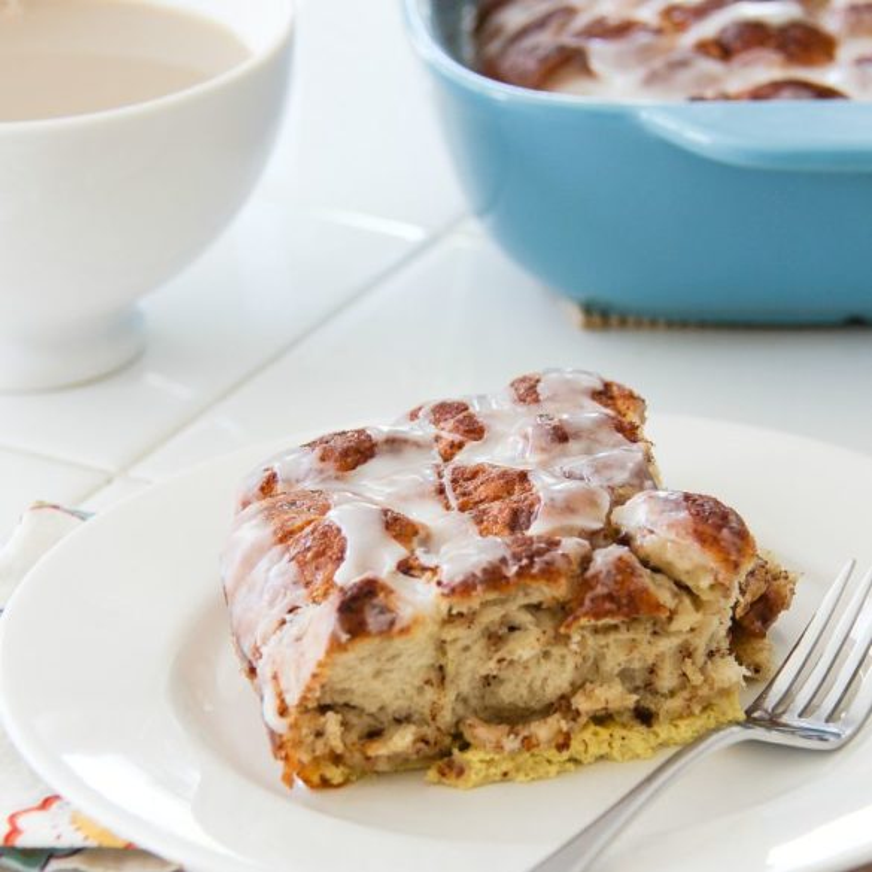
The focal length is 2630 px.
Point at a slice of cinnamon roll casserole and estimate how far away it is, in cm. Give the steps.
Position in the image: (491, 591)
Opposite edges: (227, 599), (790, 582)
Size in pixels = sqrt((790 - 227)^2 + (599 - 582)^2) = 563 px
Real size: about 10.8 cm
Distance from the camera = focal length * real size / size in pixels = 2630 * 10.8 / 563 = 50.5 cm
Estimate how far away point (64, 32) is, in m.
0.685
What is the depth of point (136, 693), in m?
0.517
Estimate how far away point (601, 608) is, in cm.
49.2
